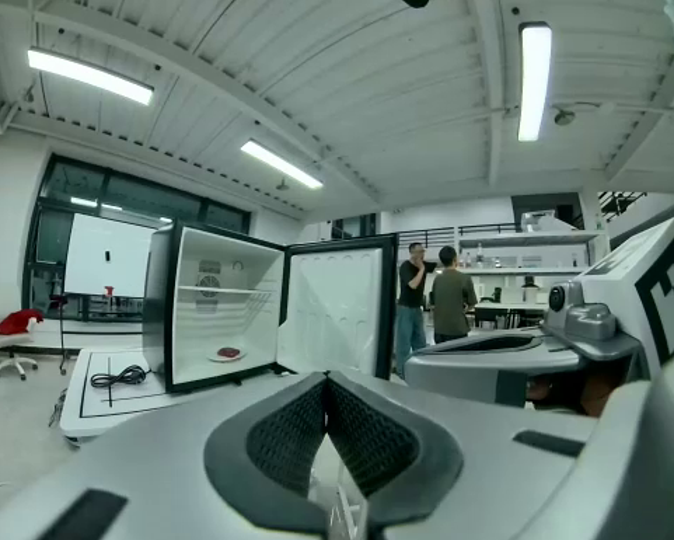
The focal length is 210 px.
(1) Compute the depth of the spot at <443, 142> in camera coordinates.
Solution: 2.18 metres
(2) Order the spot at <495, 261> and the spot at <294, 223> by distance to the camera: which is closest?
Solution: the spot at <495, 261>
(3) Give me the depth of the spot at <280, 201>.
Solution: 4.07 metres
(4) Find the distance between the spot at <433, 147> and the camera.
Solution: 2.32 metres
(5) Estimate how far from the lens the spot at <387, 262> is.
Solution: 0.53 metres
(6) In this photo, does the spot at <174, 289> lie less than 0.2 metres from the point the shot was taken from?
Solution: no
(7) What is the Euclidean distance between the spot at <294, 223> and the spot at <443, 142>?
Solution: 3.26 metres
